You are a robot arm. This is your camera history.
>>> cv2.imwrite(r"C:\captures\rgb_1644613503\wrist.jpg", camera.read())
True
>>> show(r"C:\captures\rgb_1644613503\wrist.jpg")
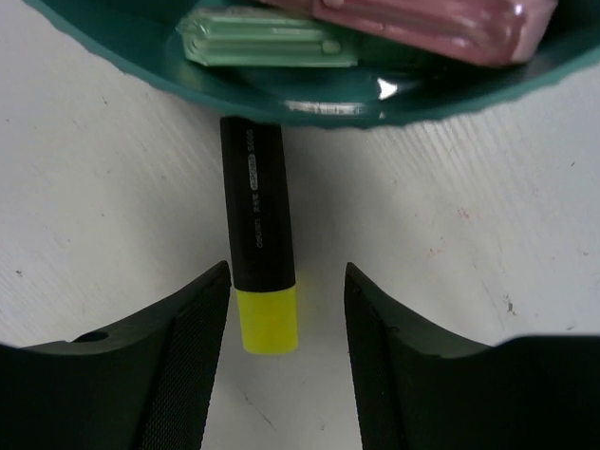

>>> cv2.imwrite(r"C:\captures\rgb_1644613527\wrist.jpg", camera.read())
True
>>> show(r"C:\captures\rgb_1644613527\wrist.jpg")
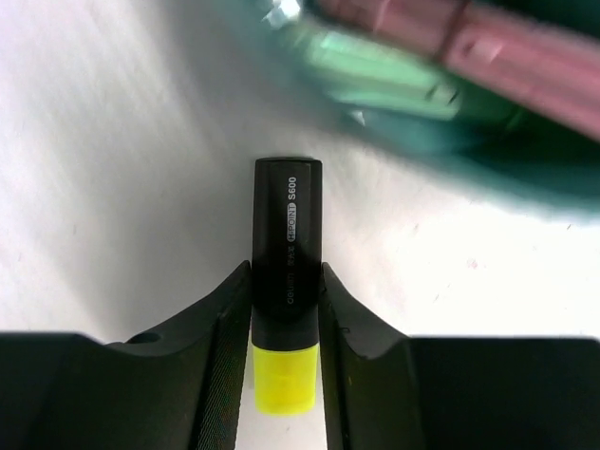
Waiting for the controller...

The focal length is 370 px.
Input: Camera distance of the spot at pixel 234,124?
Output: I'd say 13.4 cm.
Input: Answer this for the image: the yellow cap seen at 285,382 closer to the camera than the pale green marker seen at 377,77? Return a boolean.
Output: false
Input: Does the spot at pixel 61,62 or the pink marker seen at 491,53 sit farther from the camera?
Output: The spot at pixel 61,62 is further.
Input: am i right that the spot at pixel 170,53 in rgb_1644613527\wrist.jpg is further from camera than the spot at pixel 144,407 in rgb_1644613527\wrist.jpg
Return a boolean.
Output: true
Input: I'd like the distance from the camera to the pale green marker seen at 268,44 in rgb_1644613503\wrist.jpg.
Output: Its depth is about 9.6 cm.
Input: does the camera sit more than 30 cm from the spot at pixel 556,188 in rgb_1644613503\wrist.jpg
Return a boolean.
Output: false
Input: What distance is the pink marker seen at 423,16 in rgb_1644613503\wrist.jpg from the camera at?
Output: I'd estimate 7.3 cm.
